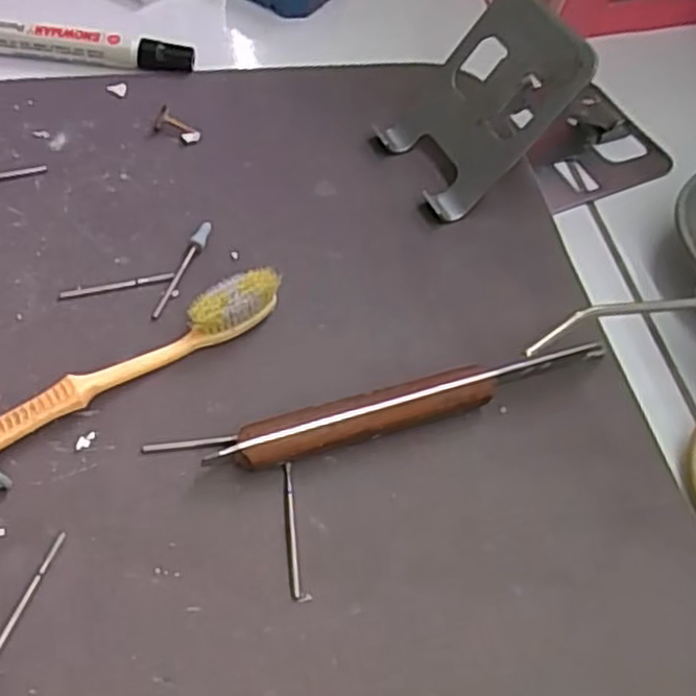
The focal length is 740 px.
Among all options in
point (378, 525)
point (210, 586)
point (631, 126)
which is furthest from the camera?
point (631, 126)

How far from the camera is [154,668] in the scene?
200 millimetres

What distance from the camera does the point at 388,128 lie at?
0.347m

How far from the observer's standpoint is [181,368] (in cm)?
26.1

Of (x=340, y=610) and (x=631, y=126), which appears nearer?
(x=340, y=610)

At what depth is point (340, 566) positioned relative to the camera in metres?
0.231

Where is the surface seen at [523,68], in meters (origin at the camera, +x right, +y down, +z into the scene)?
(0.067, -0.110, 0.307)

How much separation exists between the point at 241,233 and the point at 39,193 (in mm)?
88

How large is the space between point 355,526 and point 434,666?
0.047 m

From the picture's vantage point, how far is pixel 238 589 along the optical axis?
220 mm

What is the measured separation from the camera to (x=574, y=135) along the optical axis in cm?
36.5

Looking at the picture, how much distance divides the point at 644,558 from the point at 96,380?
18.3 cm

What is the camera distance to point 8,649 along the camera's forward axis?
196 mm

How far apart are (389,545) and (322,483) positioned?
28 millimetres

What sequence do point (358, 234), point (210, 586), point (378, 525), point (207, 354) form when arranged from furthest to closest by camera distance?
point (358, 234)
point (207, 354)
point (378, 525)
point (210, 586)

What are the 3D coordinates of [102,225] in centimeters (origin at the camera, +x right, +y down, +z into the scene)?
(-10.0, -5.0, 29.3)

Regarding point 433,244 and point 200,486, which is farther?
point 433,244

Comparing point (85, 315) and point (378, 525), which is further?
point (85, 315)

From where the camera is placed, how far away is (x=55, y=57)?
345 mm

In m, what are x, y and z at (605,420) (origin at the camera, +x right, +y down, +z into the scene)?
(0.089, 0.025, 0.280)

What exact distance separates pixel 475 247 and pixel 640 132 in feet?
0.370

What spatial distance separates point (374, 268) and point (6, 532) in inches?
6.65

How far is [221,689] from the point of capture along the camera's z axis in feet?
0.657
